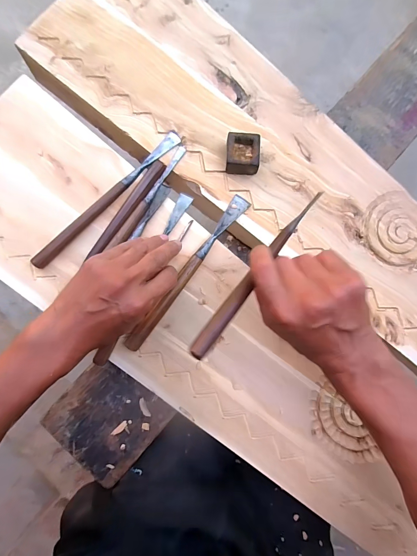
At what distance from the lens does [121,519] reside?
368 millimetres

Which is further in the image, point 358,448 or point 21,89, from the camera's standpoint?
point 21,89

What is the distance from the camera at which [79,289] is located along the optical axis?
0.909 feet

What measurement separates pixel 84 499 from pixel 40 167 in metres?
0.485

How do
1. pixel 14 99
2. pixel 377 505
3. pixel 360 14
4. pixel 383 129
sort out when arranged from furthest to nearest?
1. pixel 360 14
2. pixel 383 129
3. pixel 14 99
4. pixel 377 505

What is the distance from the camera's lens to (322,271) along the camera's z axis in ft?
0.830

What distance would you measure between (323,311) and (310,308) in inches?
0.42

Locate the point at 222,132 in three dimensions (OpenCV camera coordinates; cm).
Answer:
(2.1, -21.1, 40.4)

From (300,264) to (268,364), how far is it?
16.0 cm

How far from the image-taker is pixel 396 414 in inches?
9.68

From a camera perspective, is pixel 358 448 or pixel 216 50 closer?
pixel 358 448

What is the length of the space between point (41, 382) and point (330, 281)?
0.951 ft

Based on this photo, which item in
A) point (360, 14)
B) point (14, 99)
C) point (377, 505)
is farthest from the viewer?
point (360, 14)

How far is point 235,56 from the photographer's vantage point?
42.1cm

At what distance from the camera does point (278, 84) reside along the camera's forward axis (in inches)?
16.33

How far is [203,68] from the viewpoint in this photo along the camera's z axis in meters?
0.417

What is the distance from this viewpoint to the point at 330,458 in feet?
1.159

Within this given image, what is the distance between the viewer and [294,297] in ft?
0.778

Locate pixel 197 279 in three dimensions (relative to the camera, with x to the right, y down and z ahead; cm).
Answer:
(-1.5, 0.2, 38.2)

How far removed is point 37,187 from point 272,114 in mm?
354

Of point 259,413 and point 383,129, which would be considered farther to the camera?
point 383,129

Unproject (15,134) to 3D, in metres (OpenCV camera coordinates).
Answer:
(-0.282, -0.210, 0.407)

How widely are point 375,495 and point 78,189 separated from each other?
0.562 meters
